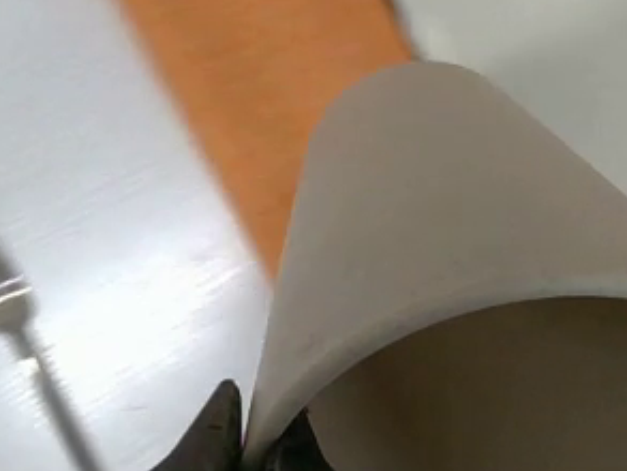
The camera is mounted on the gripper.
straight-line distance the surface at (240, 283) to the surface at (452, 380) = 9.8 inches
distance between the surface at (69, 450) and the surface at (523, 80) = 12.1 inches
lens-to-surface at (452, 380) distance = 8.3 inches
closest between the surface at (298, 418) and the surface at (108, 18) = The surface at (298, 418)
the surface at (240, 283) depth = 17.6 inches
